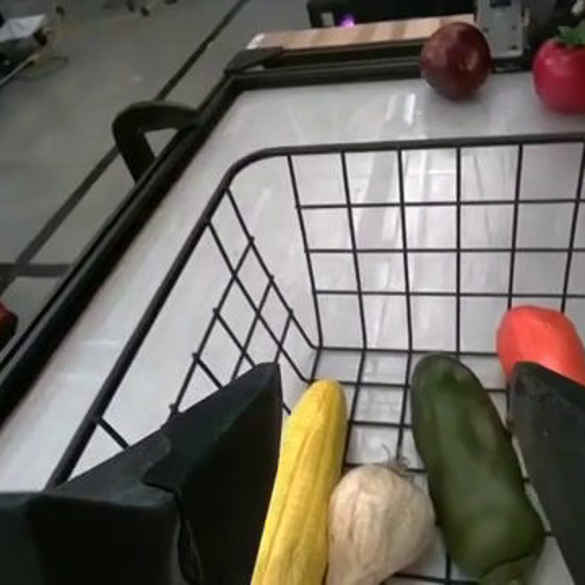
Which way could the dark red apple @ (457, 51) slide in the image and risk hitting the tomato @ (572, 70), left or right?
=> right
Which of the carrot @ (540, 340) or the tomato @ (572, 70) would a ball rolled straight from the camera at constant speed hit first, if aimed at each in turn?
=> the carrot
Which would a vertical shutter slit moving right-to-left across the frame expose first, the dark red apple @ (457, 51) or the tomato @ (572, 70)?
=> the tomato
Towing the dark red apple @ (457, 51) and the carrot @ (540, 340) away from the lens together, is the dark red apple @ (457, 51) the trailing one?
=> no
If the tomato @ (572, 70) is ranked as less distant from the camera than the cucumber @ (489, 520), is that ranking correct or wrong?
=> wrong
